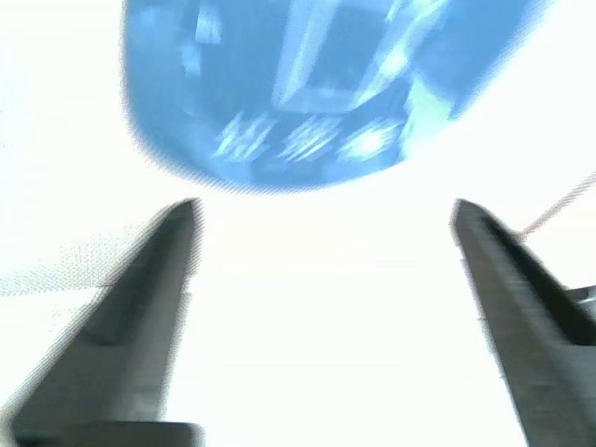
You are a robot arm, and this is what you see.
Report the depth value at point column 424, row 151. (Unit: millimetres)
174 millimetres
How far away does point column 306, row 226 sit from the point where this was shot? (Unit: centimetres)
19 centimetres
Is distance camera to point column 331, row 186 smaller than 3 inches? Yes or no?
no
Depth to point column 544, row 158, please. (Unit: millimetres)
208 millimetres
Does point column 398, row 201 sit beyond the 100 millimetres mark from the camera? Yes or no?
yes
